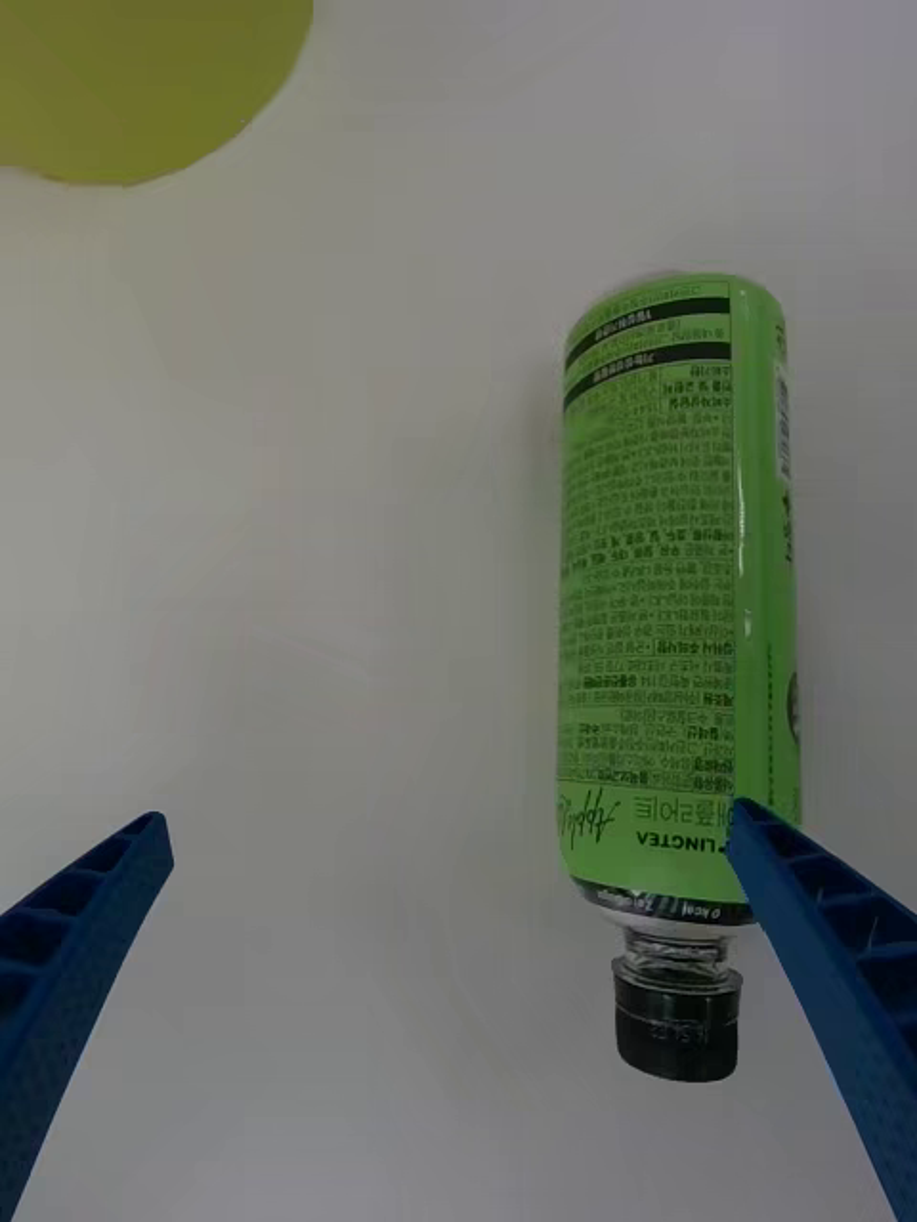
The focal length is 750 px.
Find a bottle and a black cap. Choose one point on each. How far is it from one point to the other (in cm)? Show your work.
Bottle: pixel (679, 592), depth: about 18.3 cm
Black cap: pixel (682, 1033), depth: about 18.0 cm
Offset across the image: about 10.7 cm
Depth offset = 18.3 - 18.0 = 0.3 cm
Total distance = sqrt(offset across the image^2 + depth offset^2) = sqrt(10.7^2 + 0.3^2) = 10.7 cm
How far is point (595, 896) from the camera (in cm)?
18.8
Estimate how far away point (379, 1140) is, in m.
0.219
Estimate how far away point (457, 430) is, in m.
0.260
